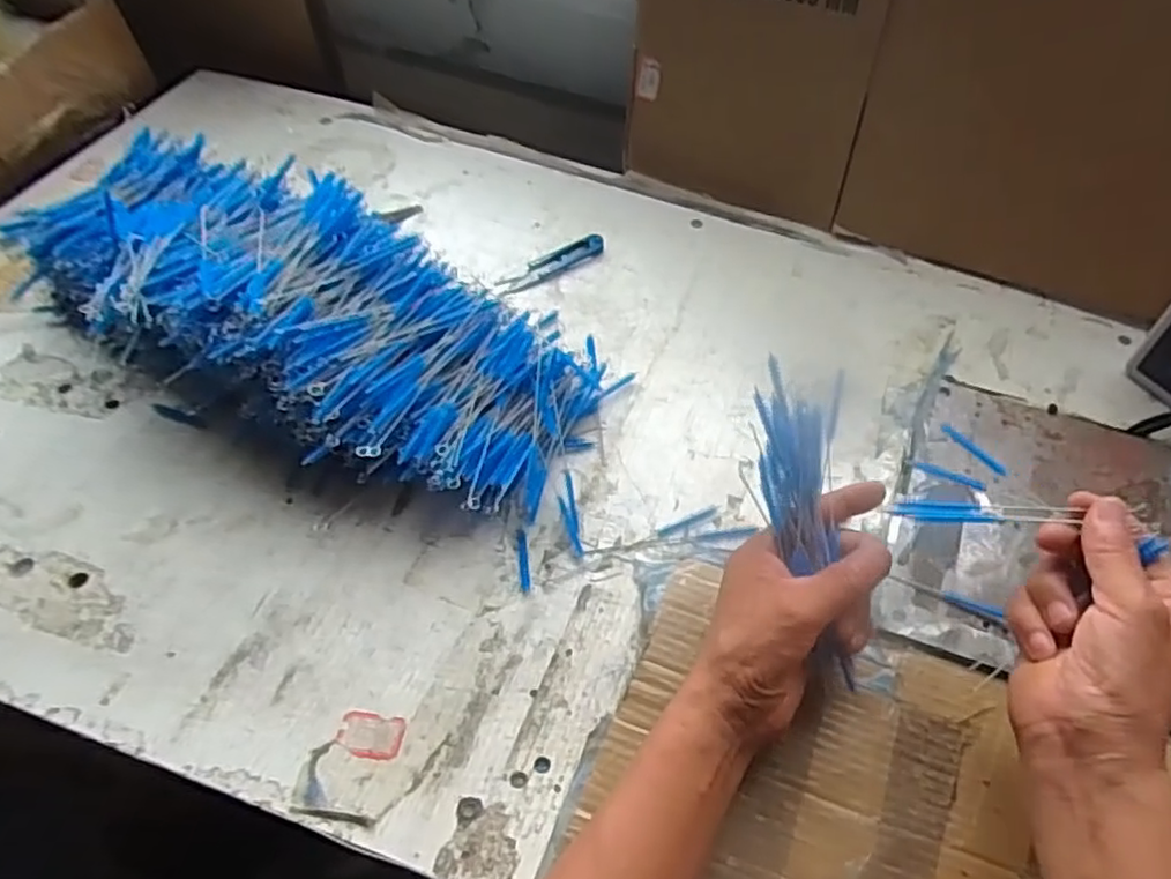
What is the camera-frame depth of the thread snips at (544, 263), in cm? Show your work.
Edges: (498, 292), (604, 241)
True size parallel to the image plane ~ 10.2 cm
Size in pixels = sqrt((604 - 498)**2 + (292 - 241)**2) = 118 px
Focal length ~ 770 px
Distance from the camera = focal length * true size / size in pixels = 770 * 10.2 / 118 = 66.6 cm
